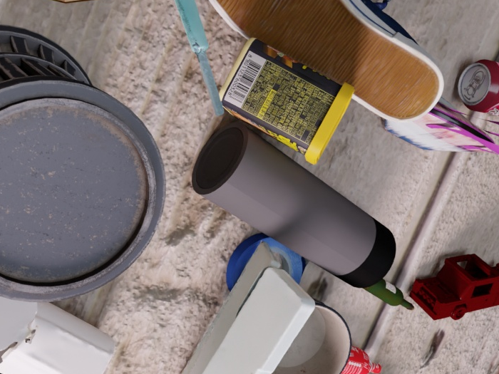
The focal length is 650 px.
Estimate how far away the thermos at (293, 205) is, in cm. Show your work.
Edge pixels: (202, 147), (391, 265)
True span across the view ~ 24.2 cm
Span in the image = sqrt((391 - 202)**2 + (265 - 147)**2) = 223 px
Distance from the camera = focal length * true span / span in the image = 650 * 24.2 / 223 = 70.5 cm
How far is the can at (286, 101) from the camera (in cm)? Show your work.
Edge pixels: (229, 72), (336, 128)
True span across the view ~ 11.4 cm
Span in the image = sqrt((336 - 229)**2 + (128 - 72)**2) = 121 px
Distance from the camera = focal length * true span / span in the image = 650 * 11.4 / 121 = 61.2 cm
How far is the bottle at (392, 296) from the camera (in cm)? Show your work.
Edge pixels: (374, 284), (413, 309)
True span across the view ~ 6.1 cm
Span in the image = sqrt((413 - 374)**2 + (309 - 284)**2) = 46 px
Distance from the camera = focal length * true span / span in the image = 650 * 6.1 / 46 = 86.2 cm
